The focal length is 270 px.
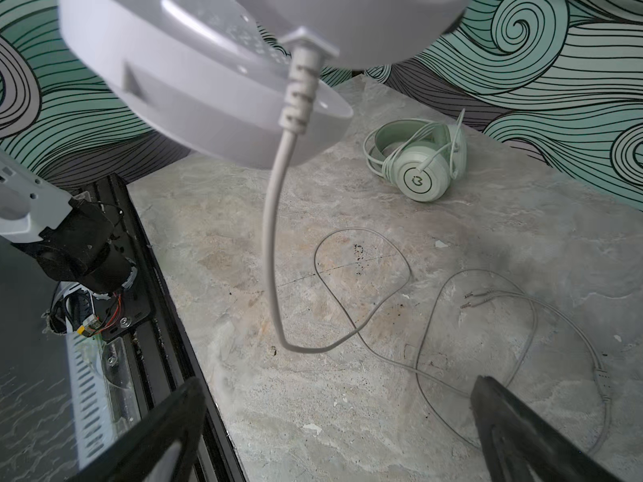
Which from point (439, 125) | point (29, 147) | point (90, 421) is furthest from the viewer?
point (29, 147)

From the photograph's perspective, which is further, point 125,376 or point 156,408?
point 125,376

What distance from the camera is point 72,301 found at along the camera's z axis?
0.465 meters

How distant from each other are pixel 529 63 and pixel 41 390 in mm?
938

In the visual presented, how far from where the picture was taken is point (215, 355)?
395mm

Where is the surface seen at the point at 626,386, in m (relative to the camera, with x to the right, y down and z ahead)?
(0.368, 0.164, 0.305)

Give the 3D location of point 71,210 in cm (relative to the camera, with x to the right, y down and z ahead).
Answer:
(-33.1, -3.9, 38.2)

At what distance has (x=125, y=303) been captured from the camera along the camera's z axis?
0.451 metres

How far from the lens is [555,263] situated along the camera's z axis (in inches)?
15.93

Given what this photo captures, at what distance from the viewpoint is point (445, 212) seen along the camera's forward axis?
0.489 meters

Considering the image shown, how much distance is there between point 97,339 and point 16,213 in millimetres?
193

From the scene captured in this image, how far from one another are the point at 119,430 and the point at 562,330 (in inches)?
23.06

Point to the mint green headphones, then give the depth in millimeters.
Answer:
(421,163), 444 millimeters

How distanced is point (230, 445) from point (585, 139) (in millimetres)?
741

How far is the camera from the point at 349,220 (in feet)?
1.662

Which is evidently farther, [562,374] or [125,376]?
[125,376]

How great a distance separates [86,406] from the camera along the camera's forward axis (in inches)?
14.79

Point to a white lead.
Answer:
(273,250)

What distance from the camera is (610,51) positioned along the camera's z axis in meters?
0.399
